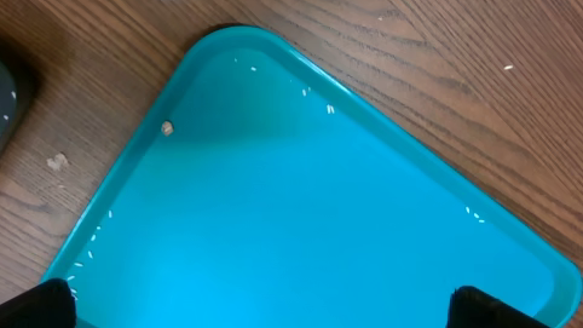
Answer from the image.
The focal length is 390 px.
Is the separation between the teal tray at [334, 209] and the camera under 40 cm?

Yes.

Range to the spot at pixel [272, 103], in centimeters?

Approx. 29.1 cm.

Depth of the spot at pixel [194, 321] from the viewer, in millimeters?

Approx. 342 mm.

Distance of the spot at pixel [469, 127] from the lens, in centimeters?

Approx. 32.4 cm.

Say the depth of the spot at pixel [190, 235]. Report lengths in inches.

Approx. 12.4 in.

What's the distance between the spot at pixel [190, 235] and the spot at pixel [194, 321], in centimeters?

Approx. 8.5 cm.

